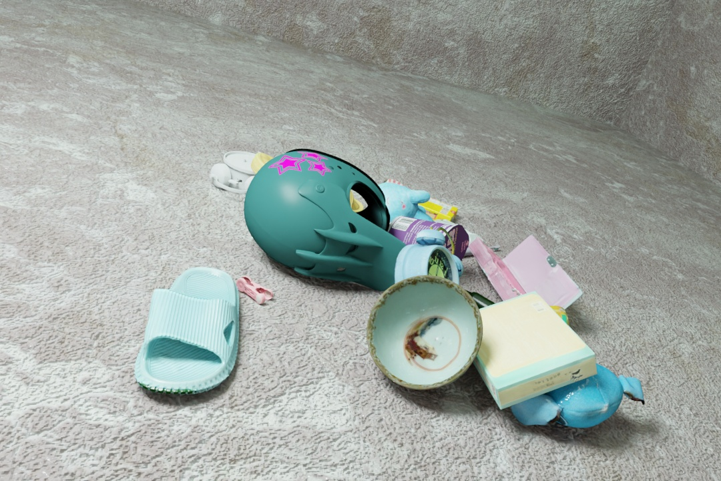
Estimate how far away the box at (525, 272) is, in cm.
116.3
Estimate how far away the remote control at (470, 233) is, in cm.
133.8
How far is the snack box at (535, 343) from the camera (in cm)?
88.6
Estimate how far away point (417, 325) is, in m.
0.819
